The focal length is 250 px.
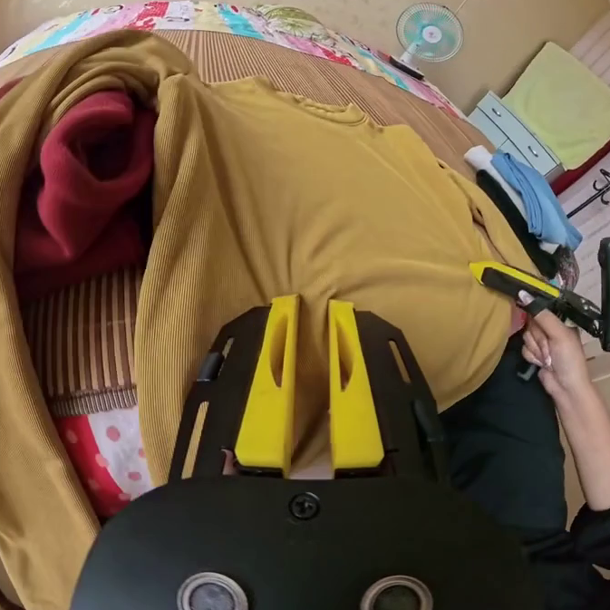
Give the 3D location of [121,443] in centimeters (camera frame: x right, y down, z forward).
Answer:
(-13.2, 9.8, 13.9)

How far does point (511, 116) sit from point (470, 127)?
141.9 centimetres

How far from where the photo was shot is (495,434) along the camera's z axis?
1.037 feet

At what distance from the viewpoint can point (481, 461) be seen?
29.6 cm

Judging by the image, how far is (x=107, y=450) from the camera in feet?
0.43

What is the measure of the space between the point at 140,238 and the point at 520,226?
34.87 inches

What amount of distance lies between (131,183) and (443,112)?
1.44 metres

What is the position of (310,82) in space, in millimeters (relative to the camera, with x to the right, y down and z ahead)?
(6, -556, 495)

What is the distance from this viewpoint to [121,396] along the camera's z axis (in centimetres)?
14.5

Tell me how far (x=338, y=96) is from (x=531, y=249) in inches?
27.59

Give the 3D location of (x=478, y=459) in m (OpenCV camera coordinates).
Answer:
(0.275, 0.248, 0.303)

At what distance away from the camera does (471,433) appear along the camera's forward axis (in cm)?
34.1

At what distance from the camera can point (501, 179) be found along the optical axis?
0.58 m

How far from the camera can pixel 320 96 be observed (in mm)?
469

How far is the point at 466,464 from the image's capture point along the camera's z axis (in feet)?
1.01

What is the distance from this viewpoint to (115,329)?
159mm
